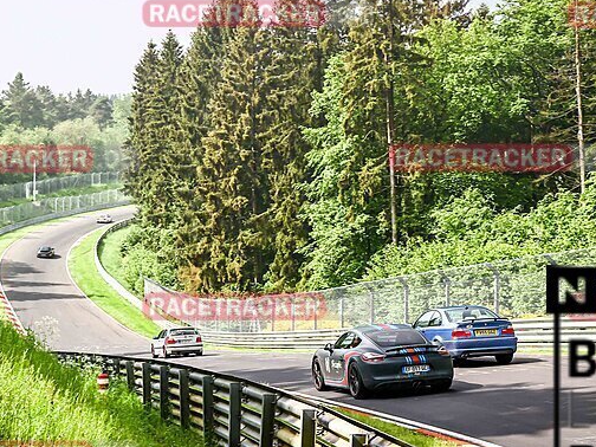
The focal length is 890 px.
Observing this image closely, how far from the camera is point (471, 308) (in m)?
22.4

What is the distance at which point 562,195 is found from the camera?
153 feet

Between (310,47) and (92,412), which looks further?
(310,47)

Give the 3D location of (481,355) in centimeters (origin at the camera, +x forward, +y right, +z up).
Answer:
(2187, 442, -317)

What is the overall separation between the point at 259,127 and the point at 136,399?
42.1m

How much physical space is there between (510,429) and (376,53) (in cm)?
4007

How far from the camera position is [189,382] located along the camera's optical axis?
1494 centimetres

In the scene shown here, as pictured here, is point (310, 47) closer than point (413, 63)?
No

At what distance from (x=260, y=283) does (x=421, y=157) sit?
1473 centimetres

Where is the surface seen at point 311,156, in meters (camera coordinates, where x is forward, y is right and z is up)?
(56.03, 0.85, 4.20)

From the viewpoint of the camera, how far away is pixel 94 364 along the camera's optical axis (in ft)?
82.6

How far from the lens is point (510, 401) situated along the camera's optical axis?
604 inches

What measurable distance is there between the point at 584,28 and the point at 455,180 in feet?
36.7

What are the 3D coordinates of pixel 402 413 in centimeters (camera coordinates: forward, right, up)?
(1484, 171, -310)

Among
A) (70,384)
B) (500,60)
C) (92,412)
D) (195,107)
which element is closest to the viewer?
(92,412)

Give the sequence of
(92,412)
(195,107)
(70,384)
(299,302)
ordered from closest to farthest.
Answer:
1. (92,412)
2. (70,384)
3. (299,302)
4. (195,107)

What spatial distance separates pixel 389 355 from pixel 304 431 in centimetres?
762

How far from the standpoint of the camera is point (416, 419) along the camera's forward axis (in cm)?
1411

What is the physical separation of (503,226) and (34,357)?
35.4 metres

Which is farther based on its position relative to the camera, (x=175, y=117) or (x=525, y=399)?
(x=175, y=117)

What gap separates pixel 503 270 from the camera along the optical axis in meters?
29.1

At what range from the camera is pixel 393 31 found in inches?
1987

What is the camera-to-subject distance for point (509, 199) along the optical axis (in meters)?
52.0
